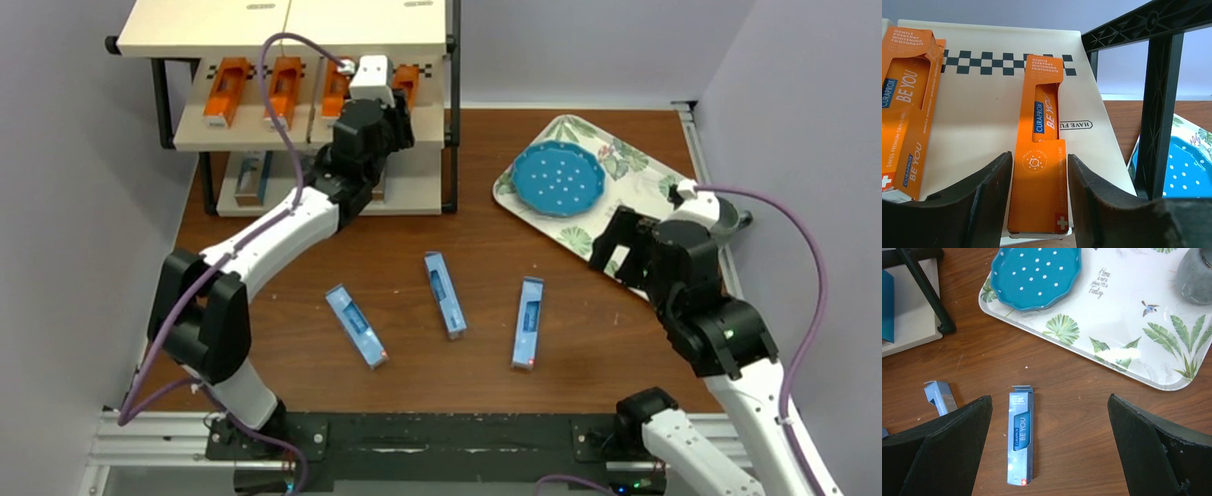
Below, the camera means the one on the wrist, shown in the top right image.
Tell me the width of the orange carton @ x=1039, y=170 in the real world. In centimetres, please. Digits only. 3.5
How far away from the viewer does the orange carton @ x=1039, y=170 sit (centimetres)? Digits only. 13.2
